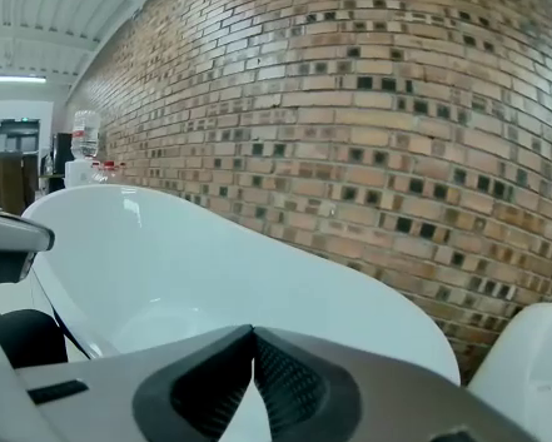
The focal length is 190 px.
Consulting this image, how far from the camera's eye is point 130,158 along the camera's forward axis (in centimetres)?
109.8

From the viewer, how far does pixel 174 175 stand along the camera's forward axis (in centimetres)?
90.1

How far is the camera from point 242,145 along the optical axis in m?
0.71

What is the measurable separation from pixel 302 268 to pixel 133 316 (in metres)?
0.75

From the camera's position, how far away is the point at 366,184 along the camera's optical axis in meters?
0.56

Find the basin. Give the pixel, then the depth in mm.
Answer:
(177, 282), 743 mm

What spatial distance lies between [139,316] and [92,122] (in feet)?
5.69

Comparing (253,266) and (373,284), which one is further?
(253,266)

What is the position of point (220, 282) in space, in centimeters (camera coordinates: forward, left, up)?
(72.1, 22.3, -25.1)

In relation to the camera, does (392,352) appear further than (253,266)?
No

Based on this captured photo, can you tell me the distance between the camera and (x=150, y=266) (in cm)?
73.1

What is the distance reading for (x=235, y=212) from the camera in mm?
768

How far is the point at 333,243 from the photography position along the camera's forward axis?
2.032 feet

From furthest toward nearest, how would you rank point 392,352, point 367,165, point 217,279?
point 217,279 > point 367,165 > point 392,352

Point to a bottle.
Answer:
[83,132]

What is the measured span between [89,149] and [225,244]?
164.2 centimetres

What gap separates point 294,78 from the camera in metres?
0.59

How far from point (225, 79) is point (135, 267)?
0.92m

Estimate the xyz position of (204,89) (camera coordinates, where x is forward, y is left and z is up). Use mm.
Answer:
(743, 311, 615)
